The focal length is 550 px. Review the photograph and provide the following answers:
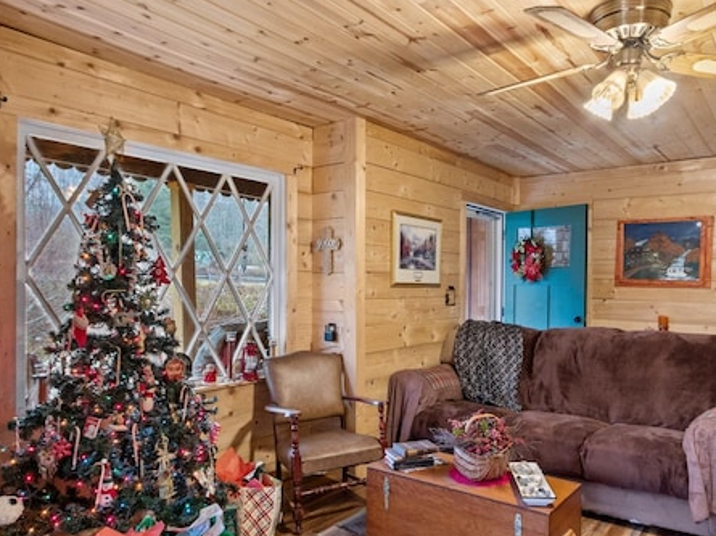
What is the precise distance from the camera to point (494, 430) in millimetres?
2417

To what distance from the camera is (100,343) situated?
233 centimetres

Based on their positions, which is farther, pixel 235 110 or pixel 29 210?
pixel 235 110

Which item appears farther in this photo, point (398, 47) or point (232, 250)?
point (232, 250)

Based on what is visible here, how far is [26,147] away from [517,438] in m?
2.88

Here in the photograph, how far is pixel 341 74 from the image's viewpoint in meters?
2.89

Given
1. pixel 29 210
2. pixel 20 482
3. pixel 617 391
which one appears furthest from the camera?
pixel 617 391

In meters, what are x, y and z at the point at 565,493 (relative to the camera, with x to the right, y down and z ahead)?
(0.89, 0.96, 2.26)

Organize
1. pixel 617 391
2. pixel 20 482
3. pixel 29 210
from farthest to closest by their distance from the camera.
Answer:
pixel 617 391 → pixel 29 210 → pixel 20 482

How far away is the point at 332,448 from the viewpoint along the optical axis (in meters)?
3.05

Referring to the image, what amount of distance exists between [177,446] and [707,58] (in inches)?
104

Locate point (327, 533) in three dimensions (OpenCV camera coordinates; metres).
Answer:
(-0.15, 1.39, 2.92)

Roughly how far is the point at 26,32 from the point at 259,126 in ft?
4.31

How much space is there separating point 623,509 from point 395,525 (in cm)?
131

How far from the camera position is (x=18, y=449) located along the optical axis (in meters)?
2.28

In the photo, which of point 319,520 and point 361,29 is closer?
point 361,29

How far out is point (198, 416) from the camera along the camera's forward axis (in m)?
2.53

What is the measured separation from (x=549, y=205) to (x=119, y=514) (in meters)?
4.34

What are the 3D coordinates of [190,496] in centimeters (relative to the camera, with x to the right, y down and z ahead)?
(-70, 97, 243)

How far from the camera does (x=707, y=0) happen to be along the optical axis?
1.92 m

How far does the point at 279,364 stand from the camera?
3400 mm

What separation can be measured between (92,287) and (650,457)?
2774mm

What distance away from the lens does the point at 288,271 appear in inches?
148
